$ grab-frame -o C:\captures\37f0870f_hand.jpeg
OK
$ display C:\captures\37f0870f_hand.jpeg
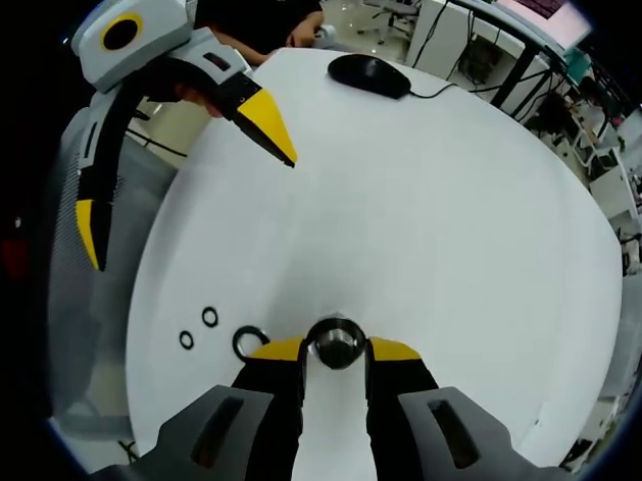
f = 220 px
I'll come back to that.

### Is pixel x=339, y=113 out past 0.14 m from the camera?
Yes.

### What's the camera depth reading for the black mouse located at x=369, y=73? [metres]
0.204 m.

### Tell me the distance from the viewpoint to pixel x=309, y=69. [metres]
0.241 m.

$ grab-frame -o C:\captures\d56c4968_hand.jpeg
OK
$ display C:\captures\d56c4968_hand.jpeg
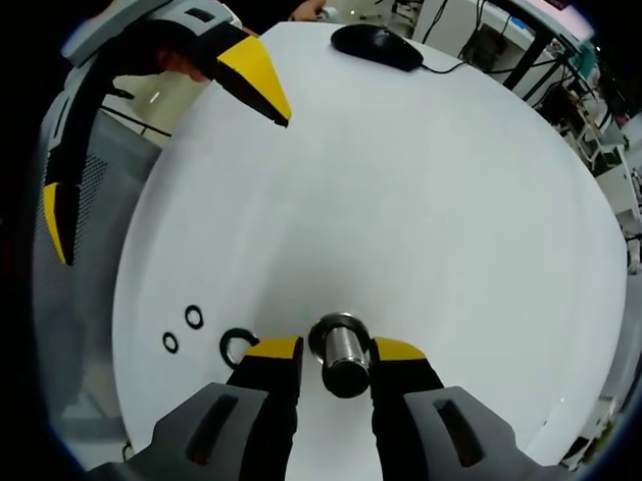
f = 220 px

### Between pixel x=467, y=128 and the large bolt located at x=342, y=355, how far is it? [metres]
0.225 m.

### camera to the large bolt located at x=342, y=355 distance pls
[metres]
0.075 m.

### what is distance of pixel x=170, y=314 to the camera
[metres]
0.138 m.

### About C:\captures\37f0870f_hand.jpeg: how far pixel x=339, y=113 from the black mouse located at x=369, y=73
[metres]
0.075 m.

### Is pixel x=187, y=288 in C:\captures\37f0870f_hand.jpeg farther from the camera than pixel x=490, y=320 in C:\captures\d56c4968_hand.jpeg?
Yes.

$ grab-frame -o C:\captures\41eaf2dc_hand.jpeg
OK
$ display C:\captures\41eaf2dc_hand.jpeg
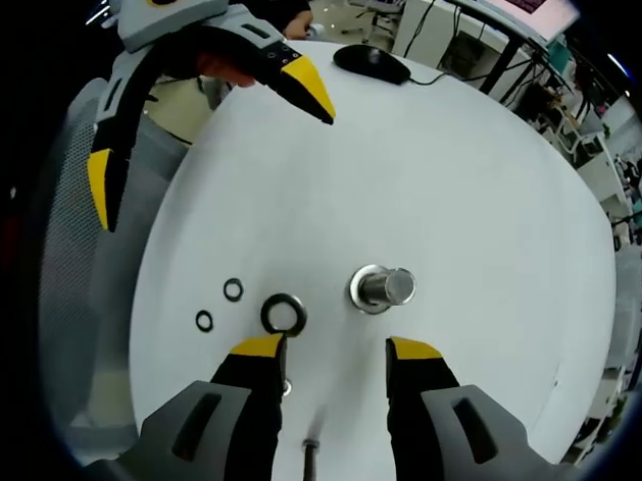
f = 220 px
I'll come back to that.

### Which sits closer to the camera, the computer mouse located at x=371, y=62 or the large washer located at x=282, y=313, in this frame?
The large washer.

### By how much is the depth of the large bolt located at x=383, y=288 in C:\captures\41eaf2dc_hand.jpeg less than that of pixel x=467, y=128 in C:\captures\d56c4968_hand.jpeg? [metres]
0.056 m.

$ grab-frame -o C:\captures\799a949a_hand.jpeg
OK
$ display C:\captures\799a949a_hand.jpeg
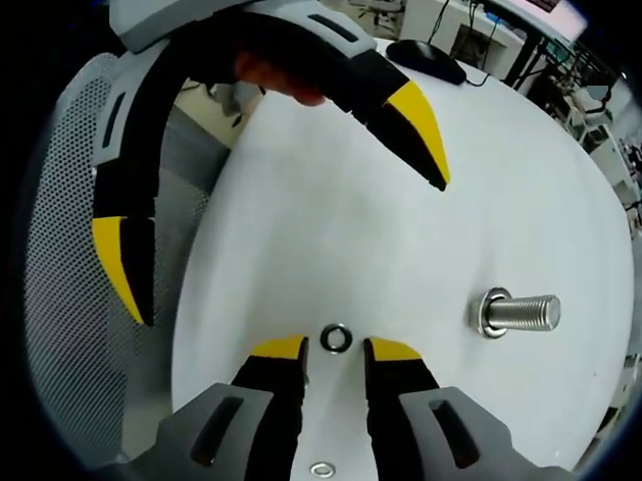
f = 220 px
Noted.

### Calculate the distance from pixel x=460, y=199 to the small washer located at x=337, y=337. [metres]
0.136 m.

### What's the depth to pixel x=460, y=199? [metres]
0.141 m.

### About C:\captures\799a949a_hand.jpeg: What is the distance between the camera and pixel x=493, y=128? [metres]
0.163 m.

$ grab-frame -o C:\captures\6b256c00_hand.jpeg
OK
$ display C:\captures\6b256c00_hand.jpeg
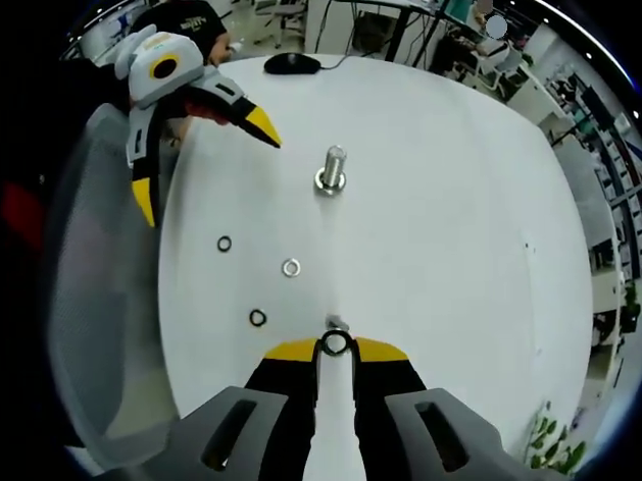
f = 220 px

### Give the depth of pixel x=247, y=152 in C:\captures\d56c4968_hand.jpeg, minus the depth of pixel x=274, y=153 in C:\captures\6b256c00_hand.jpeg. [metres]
-0.107 m.

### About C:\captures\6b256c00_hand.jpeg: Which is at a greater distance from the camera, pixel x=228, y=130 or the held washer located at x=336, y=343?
Pixel x=228, y=130.

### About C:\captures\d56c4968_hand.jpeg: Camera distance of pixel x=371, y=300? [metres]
0.135 m.

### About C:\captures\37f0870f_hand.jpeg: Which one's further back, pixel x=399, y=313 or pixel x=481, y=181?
Pixel x=481, y=181.

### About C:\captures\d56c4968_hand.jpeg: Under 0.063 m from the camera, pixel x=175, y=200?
No.

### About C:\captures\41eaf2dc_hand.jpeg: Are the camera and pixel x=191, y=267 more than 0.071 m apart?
Yes.

